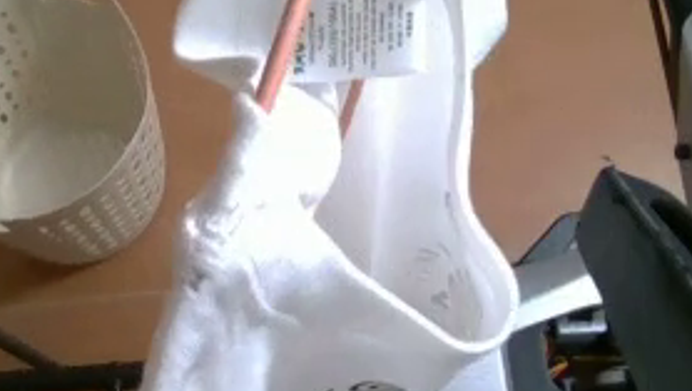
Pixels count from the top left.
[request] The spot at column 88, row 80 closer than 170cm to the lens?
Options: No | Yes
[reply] Yes
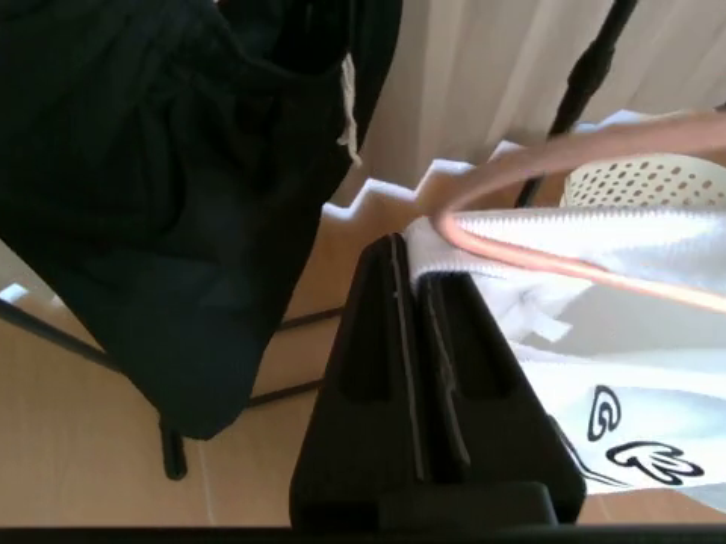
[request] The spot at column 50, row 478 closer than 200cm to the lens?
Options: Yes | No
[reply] Yes
